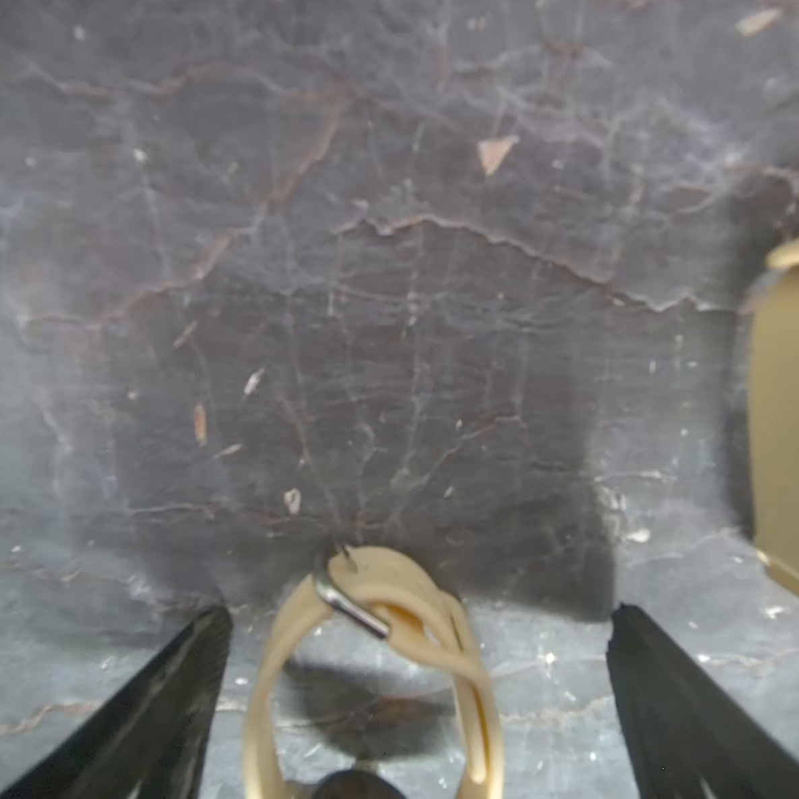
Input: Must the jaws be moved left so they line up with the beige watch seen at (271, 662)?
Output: Yes.
